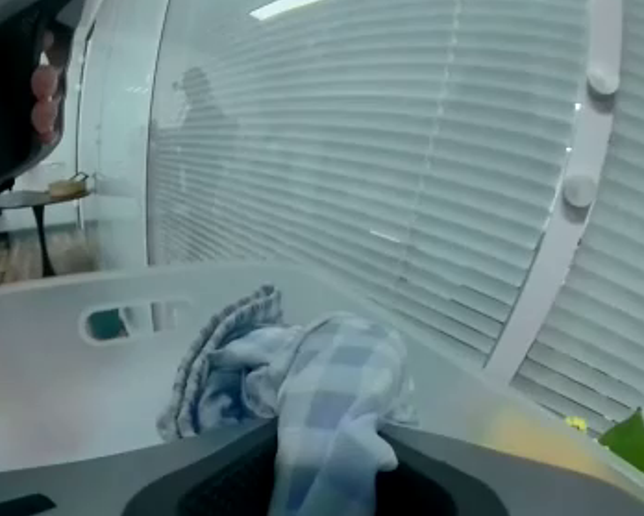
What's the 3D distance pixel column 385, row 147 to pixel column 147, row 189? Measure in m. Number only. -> 0.876
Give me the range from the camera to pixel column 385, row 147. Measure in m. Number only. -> 0.353
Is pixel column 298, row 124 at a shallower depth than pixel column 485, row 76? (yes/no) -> No
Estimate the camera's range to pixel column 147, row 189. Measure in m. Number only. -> 0.879
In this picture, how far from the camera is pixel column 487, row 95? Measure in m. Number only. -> 0.264
